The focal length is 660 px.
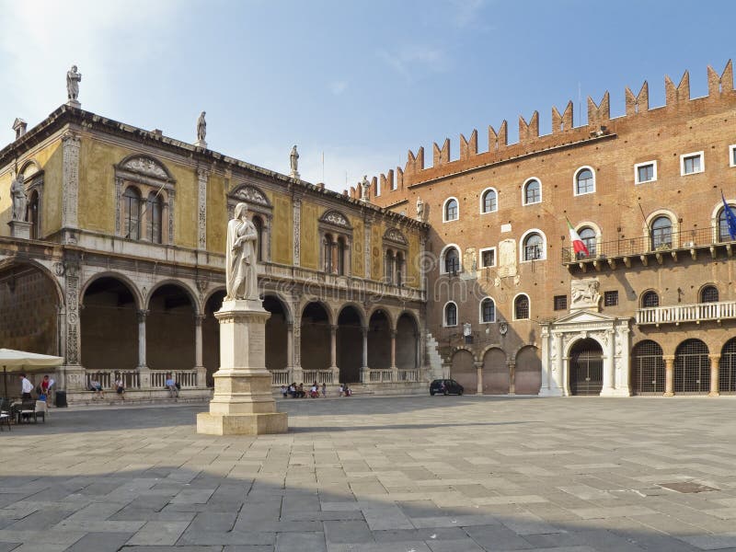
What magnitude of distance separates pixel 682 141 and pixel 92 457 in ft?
92.3

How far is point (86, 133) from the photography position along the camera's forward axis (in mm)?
22562

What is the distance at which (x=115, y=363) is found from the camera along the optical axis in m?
26.5

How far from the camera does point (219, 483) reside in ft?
23.3

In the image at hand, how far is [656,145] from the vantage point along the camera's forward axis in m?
30.0

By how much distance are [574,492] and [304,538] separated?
3.01m

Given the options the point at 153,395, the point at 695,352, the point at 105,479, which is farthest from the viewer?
the point at 695,352

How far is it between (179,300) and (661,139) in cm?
2266

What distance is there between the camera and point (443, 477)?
24.3ft

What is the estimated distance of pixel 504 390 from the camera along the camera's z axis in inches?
1342

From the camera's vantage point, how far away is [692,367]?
2841 cm

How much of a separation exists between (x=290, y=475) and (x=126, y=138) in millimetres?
19372

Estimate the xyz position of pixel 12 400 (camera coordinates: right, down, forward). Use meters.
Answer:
(-9.30, 3.26, 17.38)

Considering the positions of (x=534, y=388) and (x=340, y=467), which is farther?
(x=534, y=388)

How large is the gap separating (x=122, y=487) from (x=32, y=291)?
19.1 metres

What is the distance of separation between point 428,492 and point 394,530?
4.67 feet

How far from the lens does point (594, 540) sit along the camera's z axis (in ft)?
16.3

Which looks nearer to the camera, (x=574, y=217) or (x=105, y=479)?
(x=105, y=479)

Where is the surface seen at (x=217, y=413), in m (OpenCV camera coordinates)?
(-2.70, 2.47, 11.91)

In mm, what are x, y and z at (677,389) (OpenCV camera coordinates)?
(13377, 4909, 28719)

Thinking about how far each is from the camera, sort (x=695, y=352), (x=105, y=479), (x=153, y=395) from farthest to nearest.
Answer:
(x=695, y=352) → (x=153, y=395) → (x=105, y=479)

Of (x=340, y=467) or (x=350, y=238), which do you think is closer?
(x=340, y=467)

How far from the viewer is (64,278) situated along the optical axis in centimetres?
2156
